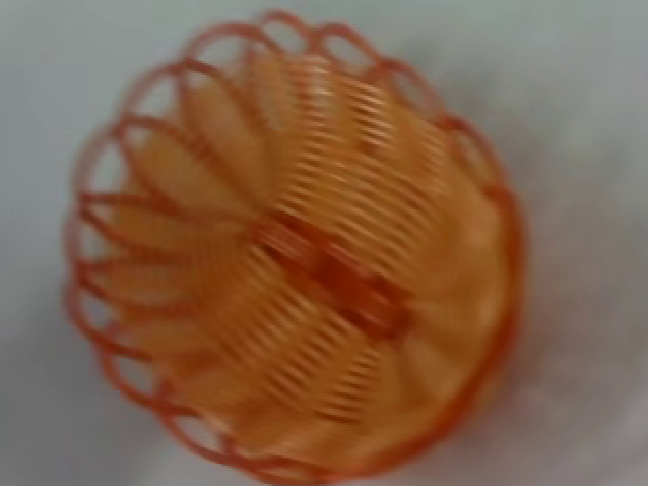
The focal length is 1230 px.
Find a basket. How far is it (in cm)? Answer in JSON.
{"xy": [295, 234], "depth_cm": 39.0}
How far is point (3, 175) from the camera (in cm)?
51.0
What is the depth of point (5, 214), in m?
0.50
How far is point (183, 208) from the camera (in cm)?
41.2
